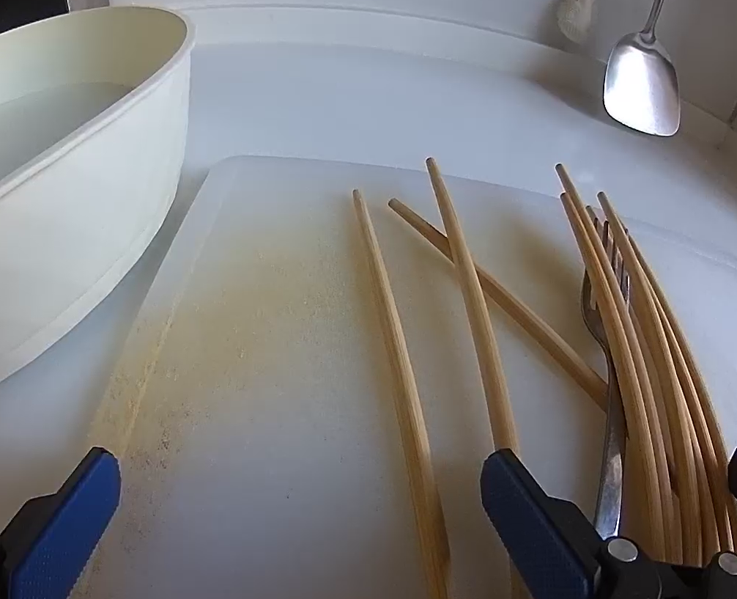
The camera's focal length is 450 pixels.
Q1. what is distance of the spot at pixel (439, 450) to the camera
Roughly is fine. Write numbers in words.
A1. twelve centimetres

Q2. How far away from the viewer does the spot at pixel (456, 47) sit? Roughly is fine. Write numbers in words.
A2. thirty-eight centimetres

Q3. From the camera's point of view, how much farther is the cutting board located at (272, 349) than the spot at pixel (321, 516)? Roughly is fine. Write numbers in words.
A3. three centimetres

